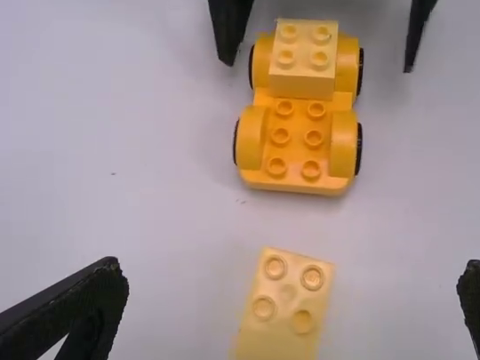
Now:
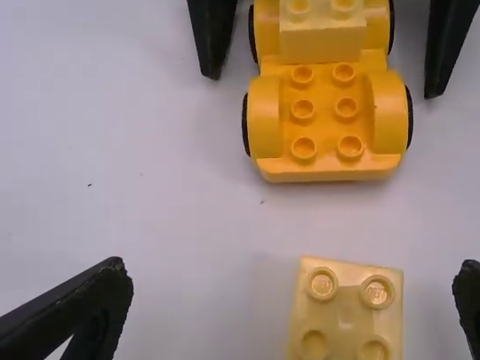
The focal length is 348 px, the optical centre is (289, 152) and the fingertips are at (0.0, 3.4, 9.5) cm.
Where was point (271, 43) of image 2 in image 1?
[264, 77]
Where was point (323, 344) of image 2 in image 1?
[269, 312]
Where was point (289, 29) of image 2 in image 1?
[276, 73]
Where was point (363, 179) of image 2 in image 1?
[320, 193]
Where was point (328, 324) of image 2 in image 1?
[275, 296]
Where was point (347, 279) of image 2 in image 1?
[292, 265]
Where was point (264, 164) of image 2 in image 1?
[246, 174]
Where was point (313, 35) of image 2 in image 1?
[294, 79]
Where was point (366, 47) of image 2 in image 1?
[337, 90]
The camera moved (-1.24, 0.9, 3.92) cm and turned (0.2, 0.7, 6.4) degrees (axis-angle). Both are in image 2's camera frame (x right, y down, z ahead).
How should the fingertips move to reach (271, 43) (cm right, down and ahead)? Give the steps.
Match in image 1: (264, 77)
Lens distortion: small
With the camera's turn undone = (264, 77) rotated by (-0.2, -0.7, -6.4) degrees = (252, 82)
Shift in y = 82 − 43 = 39 px
Pixels from centre = 82 − 152 = -70 px
Depth = (focal length × move down − pixels from centre × move ahead) ÷ shift = (348 × 0.9 − (-70) × 3.92) ÷ 39 = (313.2 − (-274.4)) ÷ 39 = 587.6 ÷ 39 = 15.1 cm
Right of the camera = (x − centre x) × depth ÷ focal length = (271 − 289) × 15.1 ÷ 348 = -0.8 cm
Down from the camera = (y − centre y) × depth ÷ focal length = (43 − 152) × 15.1 ÷ 348 = -4.7 cm
Offset = (right, down, depth) − fingertips = (-0.8, -4.7, 15.1) − (0.0, 3.4, 9.5) = (-0.8, -8.1, 5.6) cm
Between the fingers? no
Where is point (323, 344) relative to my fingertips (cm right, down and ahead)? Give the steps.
Match in image 1: (269, 312)
Lens distortion: small
With the camera's turn undone = (269, 312) rotated by (-0.2, -0.7, -6.4) degrees = (283, 315)
Shift in x = 283 − 323 = -40 px
Pixels from centre = 283 − 289 = -6 px
Depth = (focal length × move right − pixels from centre × move ahead) ÷ shift = (348 × (-1.24) − (-6) × 3.92) ÷ (-40) = (-431.52 − (-23.52)) ÷ (-40) = -408 ÷ (-40) = 10.2 cm
Right of the camera = (x − centre x) × depth ÷ focal length = (323 − 289) × 10.2 ÷ 348 = 1.0 cm
Down from the camera = (y − centre y) × depth ÷ focal length = (344 − 152) × 10.2 ÷ 348 = 5.6 cm
Offset = (right, down, depth) − fingertips = (1.0, 5.6, 10.2) − (0.0, 3.4, 9.5) = (1.0, 2.2, 0.7) cm
Between the fingers? no
